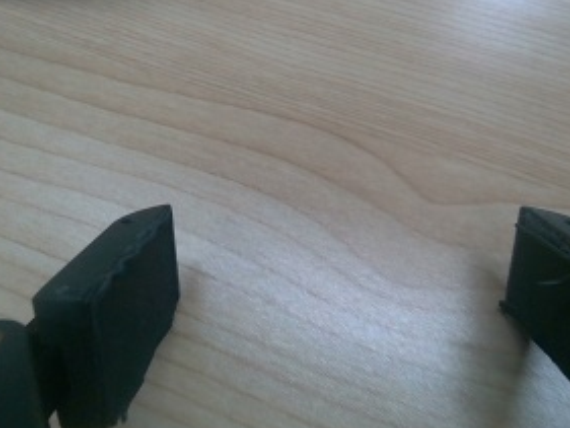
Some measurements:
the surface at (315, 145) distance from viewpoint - 5 inches
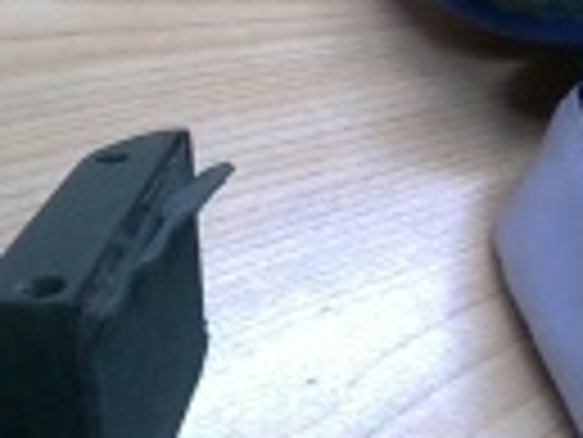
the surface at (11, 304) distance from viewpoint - 3 inches
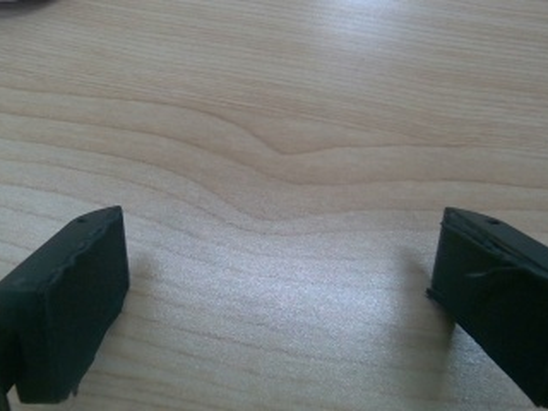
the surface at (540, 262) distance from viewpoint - 3 inches
